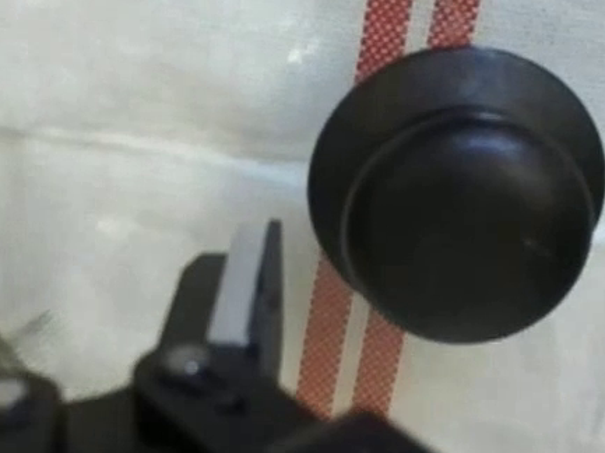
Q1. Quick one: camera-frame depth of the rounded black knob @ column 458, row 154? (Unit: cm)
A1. Looks like 18.2 cm.

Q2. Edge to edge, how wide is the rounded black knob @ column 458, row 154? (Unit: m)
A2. Maybe 0.056 m.

